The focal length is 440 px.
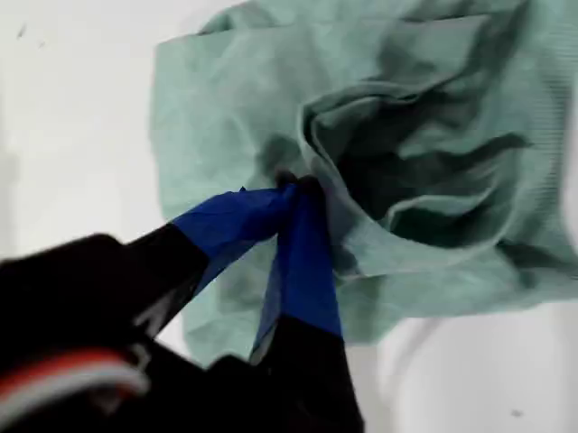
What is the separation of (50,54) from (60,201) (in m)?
0.09

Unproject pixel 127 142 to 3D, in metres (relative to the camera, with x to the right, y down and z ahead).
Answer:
(-0.098, -0.046, 0.273)

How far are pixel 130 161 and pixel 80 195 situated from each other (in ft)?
0.14

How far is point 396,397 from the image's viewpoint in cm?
22.9

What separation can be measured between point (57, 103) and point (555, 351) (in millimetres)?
306

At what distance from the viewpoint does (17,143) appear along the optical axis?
29.5cm

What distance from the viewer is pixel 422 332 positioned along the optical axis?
22.0 centimetres

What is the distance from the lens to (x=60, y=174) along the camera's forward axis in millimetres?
287

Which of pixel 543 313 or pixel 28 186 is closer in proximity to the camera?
pixel 543 313

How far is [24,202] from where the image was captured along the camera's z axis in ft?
0.99

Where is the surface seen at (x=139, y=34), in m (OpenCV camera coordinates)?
(-0.085, -0.105, 0.257)

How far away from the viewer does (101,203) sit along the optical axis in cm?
28.3

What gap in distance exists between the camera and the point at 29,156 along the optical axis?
29.3 centimetres

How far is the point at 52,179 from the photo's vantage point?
0.29m

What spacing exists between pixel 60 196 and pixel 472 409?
0.889 feet

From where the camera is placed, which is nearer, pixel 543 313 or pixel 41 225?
pixel 543 313

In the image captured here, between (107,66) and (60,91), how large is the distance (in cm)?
3.7

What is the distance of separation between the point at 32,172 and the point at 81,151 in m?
0.04

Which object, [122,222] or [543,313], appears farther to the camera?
[122,222]

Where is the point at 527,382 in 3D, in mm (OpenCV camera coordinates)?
(112, 77, 207)

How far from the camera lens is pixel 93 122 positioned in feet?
0.90
